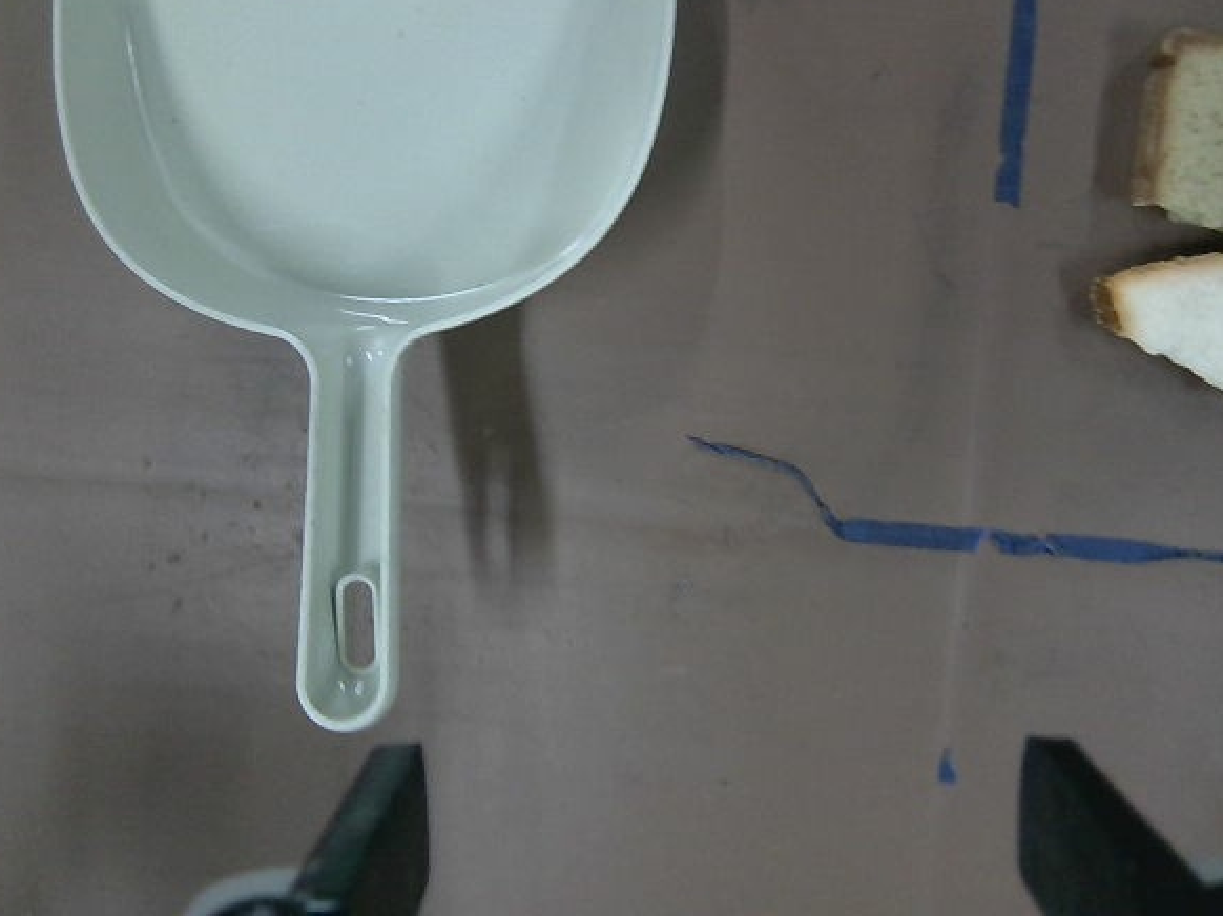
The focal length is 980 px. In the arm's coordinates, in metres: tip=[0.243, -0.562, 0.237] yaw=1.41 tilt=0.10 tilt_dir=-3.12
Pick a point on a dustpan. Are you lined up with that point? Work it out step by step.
Dustpan: pixel (356, 129)
Where the gripper would land: (690, 546)
Offset right in the image: about -0.129 m
Offset up in the image: about 0.171 m
Image right, in the arm's axes = (cos(yaw), sin(yaw)) = (cos(1.41), sin(1.41)) = (0.160, 0.987)
Image up, in the arm's axes = (-sin(yaw), cos(yaw)) = (-0.987, 0.160)
Move = offset right * image right + offset up * image up = -0.129 * (0.160, 0.987) + 0.171 * (-0.987, 0.160) = (-0.189, -0.100) m
Target = tip + move = (0.243, -0.562) + (-0.189, -0.100) = (0.054, -0.662) m
Length of the move = sqrt((-0.189)^2 + (-0.100)^2) = 0.214 m
Lined up (within 0.02 m)? 0.214 >= 0.02, so no
